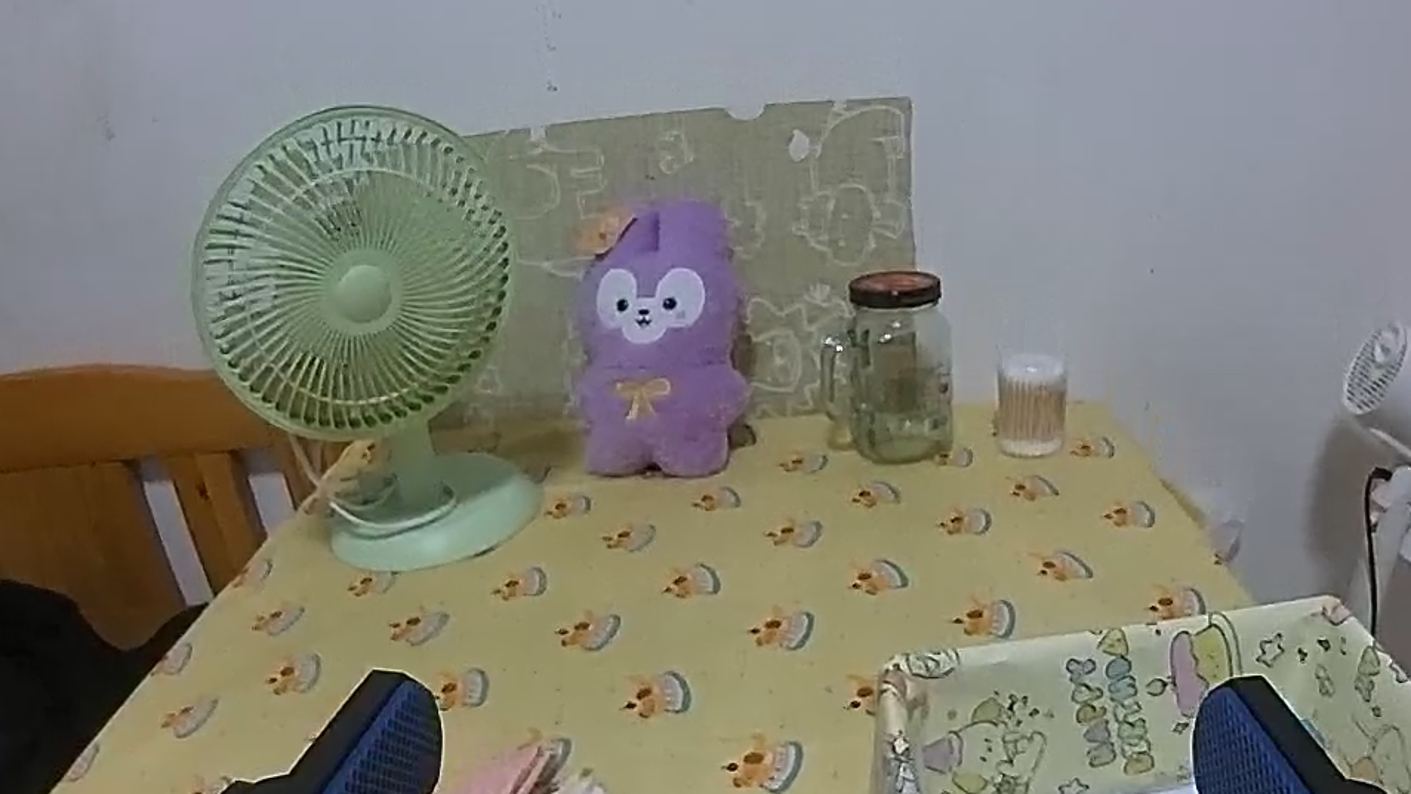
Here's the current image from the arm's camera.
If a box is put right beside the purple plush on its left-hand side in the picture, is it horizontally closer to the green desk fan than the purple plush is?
Yes.
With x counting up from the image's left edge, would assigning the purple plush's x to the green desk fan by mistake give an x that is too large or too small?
Too large.
